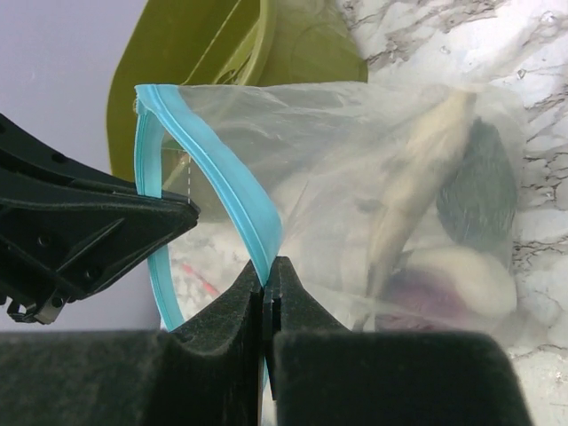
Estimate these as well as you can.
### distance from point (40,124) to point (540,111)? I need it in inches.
~29.1 inches.

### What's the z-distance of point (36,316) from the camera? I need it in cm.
~20.0 centimetres.

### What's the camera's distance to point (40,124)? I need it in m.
~0.677 metres.

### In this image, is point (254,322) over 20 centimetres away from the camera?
No.

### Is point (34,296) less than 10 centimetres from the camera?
No.

